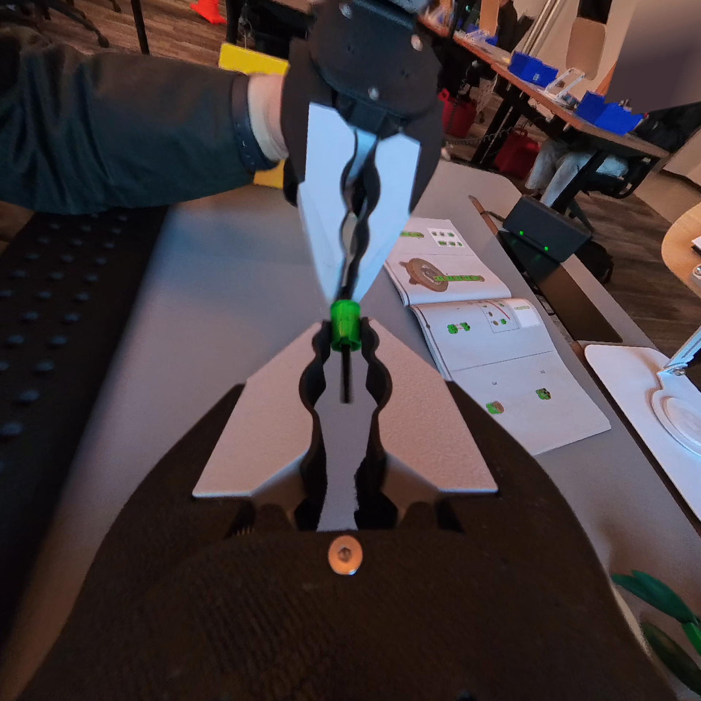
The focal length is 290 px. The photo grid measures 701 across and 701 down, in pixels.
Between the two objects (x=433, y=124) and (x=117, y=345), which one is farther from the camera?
(x=117, y=345)

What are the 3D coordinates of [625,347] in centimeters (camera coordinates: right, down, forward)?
(38.8, -0.5, 41.5)

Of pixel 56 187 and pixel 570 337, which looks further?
pixel 570 337

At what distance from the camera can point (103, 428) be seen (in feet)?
0.656

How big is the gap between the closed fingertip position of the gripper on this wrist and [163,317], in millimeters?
197

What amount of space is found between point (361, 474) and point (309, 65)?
252mm

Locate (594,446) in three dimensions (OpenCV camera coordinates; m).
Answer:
(0.249, 0.098, 0.300)

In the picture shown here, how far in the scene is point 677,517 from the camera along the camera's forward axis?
275mm

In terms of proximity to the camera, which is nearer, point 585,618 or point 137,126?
point 585,618

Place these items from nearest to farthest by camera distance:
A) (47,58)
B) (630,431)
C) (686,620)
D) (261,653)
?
1. (261,653)
2. (686,620)
3. (47,58)
4. (630,431)

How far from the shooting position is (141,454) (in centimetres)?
19.7

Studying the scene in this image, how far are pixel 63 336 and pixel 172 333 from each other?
6.8 centimetres

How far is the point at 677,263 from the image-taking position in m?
0.299

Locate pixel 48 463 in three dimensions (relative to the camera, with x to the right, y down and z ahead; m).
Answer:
(-0.174, 0.065, 0.169)

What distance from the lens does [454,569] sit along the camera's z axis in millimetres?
48

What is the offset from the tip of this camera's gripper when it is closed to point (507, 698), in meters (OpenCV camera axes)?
(0.021, 0.057, -0.116)

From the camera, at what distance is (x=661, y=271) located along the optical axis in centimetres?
257.3

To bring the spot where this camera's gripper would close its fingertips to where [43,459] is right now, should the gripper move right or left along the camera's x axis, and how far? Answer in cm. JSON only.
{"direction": "left", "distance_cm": 17.4}

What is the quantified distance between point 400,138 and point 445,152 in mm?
3190

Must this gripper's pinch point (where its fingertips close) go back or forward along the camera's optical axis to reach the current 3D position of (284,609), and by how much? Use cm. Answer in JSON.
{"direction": "back", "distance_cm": 10.9}

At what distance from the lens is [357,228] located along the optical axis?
0.168 meters

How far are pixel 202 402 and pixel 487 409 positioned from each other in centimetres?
26.0

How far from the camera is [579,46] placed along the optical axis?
5.690 ft

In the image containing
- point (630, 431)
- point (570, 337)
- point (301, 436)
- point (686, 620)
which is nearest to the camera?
point (301, 436)

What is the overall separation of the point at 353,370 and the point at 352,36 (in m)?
0.222

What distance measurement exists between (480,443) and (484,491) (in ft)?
0.045

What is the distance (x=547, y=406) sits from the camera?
315 mm
